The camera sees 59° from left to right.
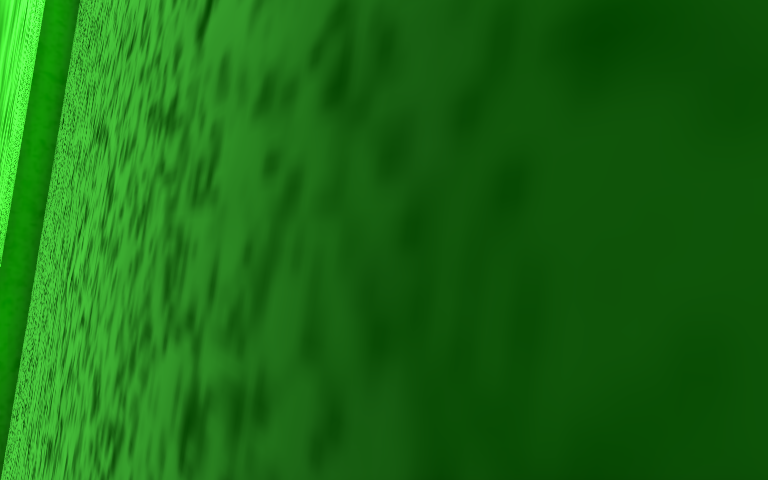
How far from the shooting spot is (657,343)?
104mm

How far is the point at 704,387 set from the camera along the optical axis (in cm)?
9.6

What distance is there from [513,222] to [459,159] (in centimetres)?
2.7

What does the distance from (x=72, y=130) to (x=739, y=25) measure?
164.9cm

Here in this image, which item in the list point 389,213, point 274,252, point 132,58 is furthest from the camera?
point 132,58

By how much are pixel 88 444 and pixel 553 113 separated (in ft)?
1.96

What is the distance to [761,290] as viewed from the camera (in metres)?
0.09

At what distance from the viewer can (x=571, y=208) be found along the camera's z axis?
0.12m

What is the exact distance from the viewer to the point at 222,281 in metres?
0.31

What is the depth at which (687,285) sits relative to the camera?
0.10m

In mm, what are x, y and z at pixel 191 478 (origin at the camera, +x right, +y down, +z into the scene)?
(-88, 108, 311)

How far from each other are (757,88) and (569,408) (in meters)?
0.06

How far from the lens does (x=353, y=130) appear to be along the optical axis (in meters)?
0.21

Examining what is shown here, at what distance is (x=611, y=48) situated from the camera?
12.1 centimetres

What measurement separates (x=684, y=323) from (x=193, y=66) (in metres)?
0.41

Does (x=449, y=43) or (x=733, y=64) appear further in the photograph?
(x=449, y=43)

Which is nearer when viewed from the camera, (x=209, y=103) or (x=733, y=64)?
(x=733, y=64)

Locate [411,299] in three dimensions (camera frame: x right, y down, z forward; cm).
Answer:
(0.7, 1.5, 16.8)

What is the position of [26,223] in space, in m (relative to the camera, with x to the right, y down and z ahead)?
(-1.150, -0.053, 2.202)

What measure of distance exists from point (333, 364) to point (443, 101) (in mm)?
83

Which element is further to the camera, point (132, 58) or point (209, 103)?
point (132, 58)

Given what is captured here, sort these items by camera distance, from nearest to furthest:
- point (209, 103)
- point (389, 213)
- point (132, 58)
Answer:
point (389, 213)
point (209, 103)
point (132, 58)

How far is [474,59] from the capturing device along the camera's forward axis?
15.9 cm
